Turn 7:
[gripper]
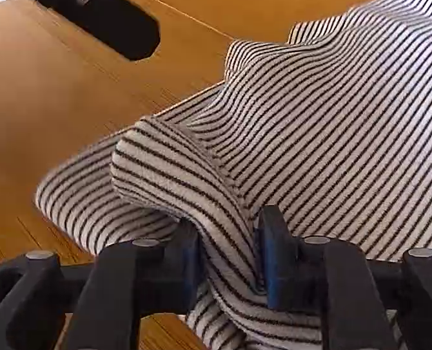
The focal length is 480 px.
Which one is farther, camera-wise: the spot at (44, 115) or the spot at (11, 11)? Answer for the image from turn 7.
spot at (11, 11)
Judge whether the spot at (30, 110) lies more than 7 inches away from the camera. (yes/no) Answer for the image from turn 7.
Yes.
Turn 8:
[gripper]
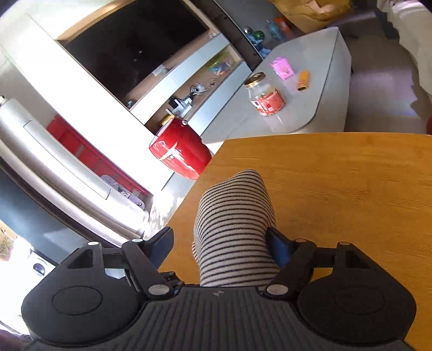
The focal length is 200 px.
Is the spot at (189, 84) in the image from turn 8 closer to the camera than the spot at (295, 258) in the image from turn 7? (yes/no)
No.
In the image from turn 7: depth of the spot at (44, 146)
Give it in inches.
9.2
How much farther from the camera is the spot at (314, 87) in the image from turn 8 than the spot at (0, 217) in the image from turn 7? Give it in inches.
16.3
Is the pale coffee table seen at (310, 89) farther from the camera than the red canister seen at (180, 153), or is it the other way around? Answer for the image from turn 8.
red canister
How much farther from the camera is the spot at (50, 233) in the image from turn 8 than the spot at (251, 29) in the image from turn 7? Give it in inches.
27.8
